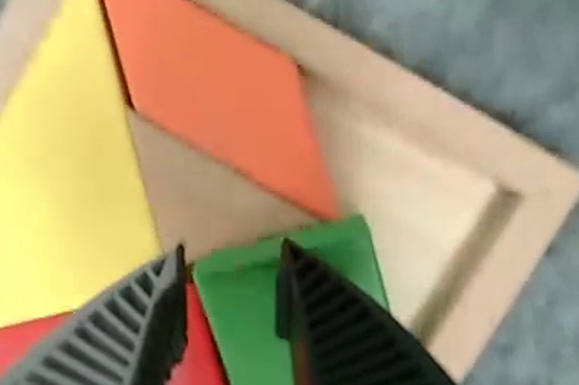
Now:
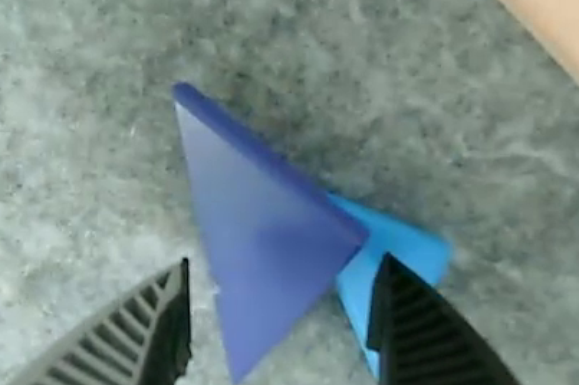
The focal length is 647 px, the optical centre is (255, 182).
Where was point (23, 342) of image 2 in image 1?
out of view
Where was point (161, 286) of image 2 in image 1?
on the gripper
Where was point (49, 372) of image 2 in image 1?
on the gripper
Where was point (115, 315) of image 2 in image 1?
on the gripper
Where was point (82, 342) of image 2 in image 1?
on the gripper
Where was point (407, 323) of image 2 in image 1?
on the gripper
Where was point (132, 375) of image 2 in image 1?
on the gripper
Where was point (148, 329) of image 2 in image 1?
on the gripper
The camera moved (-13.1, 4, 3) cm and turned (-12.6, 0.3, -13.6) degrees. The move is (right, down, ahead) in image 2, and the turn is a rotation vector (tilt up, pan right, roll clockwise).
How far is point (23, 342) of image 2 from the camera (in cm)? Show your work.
Same point in image 1: out of view, so can't triangulate
Depth ≈ 16.0 cm
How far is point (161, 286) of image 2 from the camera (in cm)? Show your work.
Same point in image 1: it moves with the camera, so can't triangulate
Depth ≈ 11.5 cm
